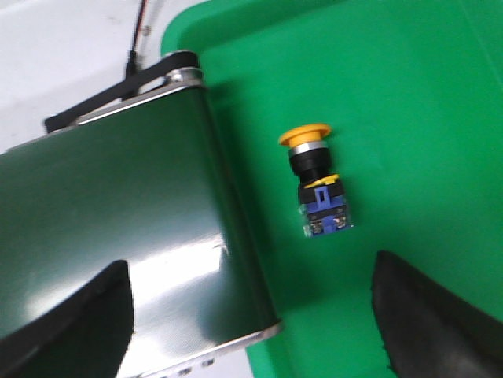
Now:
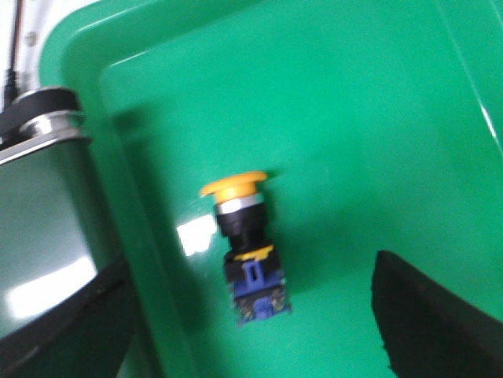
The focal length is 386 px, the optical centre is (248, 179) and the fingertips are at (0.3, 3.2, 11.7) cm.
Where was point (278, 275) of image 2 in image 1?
[341, 199]
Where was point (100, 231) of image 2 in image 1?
[216, 155]
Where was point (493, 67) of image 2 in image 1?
out of view
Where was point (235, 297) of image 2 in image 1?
[307, 214]
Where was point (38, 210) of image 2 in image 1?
[171, 136]
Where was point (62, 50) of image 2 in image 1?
[179, 33]
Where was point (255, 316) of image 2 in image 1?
[323, 230]
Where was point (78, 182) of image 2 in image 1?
[199, 118]
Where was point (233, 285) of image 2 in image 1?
[305, 206]
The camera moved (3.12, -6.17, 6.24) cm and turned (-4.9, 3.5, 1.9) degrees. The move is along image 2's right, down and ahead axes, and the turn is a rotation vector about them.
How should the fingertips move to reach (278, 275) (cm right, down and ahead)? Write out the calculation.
Match in image 1: (341, 199)
Lens distortion: small
With the camera's turn undone = (341, 199) rotated by (4.9, -3.5, -1.9) degrees = (316, 163)
Parallax in y = 163 - 275 = -112 px
Pixels from centre = 163 - 179 = -16 px
Depth = (focal length × move down - pixels from centre × move ahead) / parallax = (386 × (-6.17) - (-16) × 6.24) / (-112) = (-2381.62 - (-99.84)) / (-112) = -2281.78 / (-112) = 20.4 cm
Right of the camera = (x - centre x) × depth / focal length = (278 - 248) × 20.4 / 386 = 1.6 cm
Down from the camera = (y - centre y) × depth / focal length = (275 - 179) × 20.4 / 386 = 5.1 cm
Offset = (right, down, depth) - fingertips = (1.6, 5.1, 20.4) - (0.3, 3.2, 11.7) = (1.3, 1.9, 8.7) cm
Between the fingers? no
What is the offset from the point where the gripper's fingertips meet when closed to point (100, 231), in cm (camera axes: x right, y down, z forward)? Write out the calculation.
Match in image 1: (216, 155)
Lens distortion: small
With the camera's turn undone = (216, 155) rotated by (4.9, -3.5, -1.9) degrees = (190, 123)
Parallax in y = 123 - 231 = -108 px
Pixels from centre = 123 - 179 = -56 px
Depth = (focal length × move down - pixels from centre × move ahead) / parallax = (386 × (-6.17) - (-56) × 6.24) / (-108) = (-2381.62 - (-349.44)) / (-108) = -2032.18 / (-108) = 18.8 cm
Right of the camera = (x - centre x) × depth / focal length = (100 - 248) × 18.8 / 386 = -7.2 cm
Down from the camera = (y - centre y) × depth / focal length = (231 - 179) × 18.8 / 386 = 2.5 cm
Offset = (right, down, depth) - fingertips = (-7.2, 2.5, 18.8) - (0.3, 3.2, 11.7) = (-7.5, -0.7, 7.1) cm
Between the fingers? no
